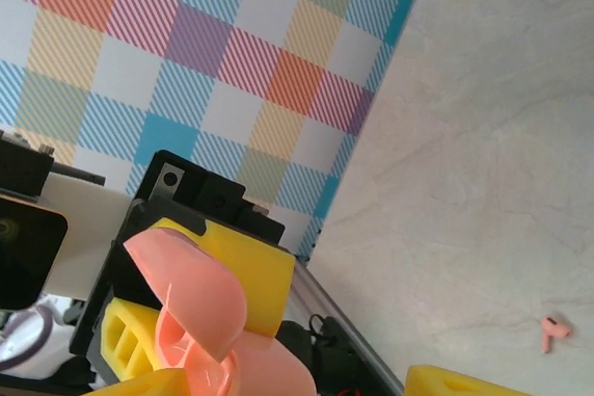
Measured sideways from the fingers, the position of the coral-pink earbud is 21.6cm to the right.
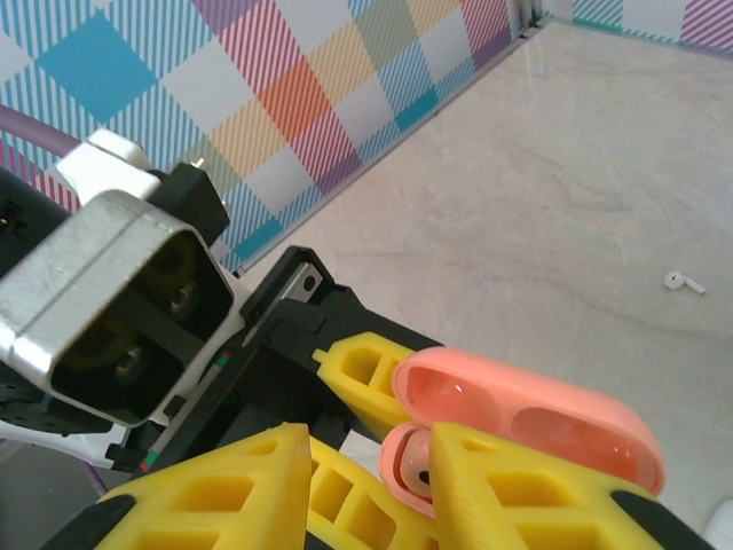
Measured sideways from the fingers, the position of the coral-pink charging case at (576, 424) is 4.4cm to the right.
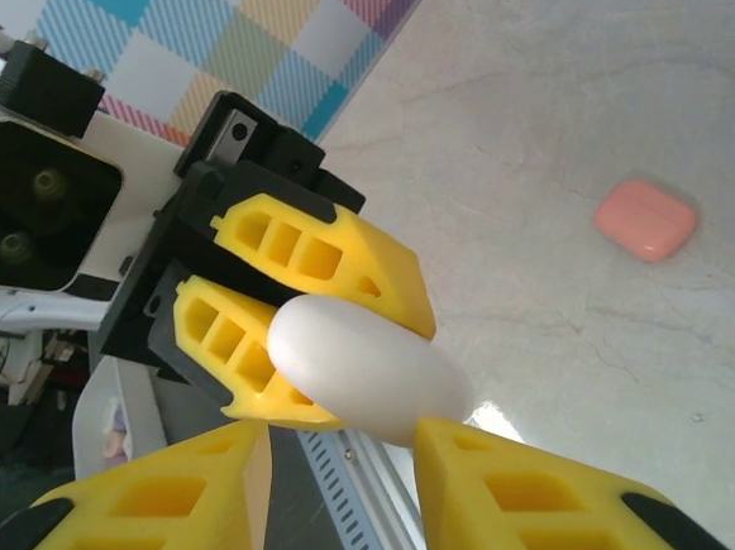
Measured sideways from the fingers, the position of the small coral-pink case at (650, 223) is 21.1cm to the right.
